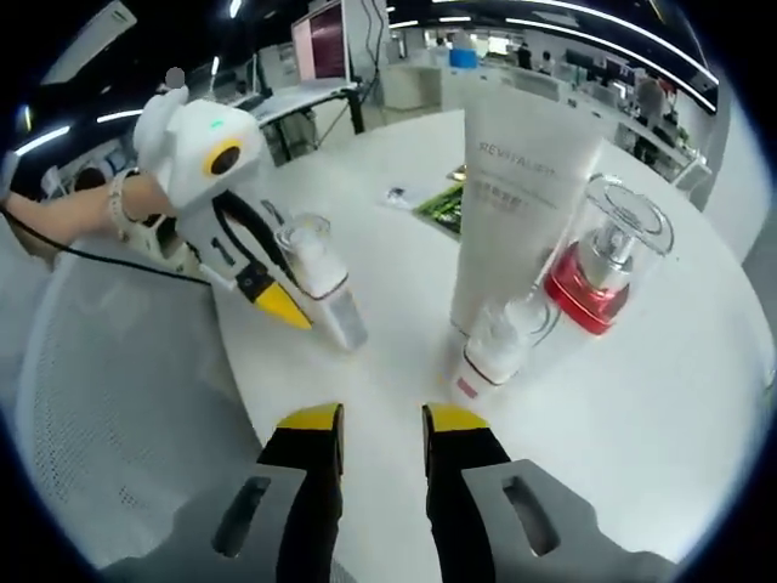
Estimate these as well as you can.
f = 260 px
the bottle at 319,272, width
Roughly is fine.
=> The width across the bottle at 319,272 works out to 3 cm.
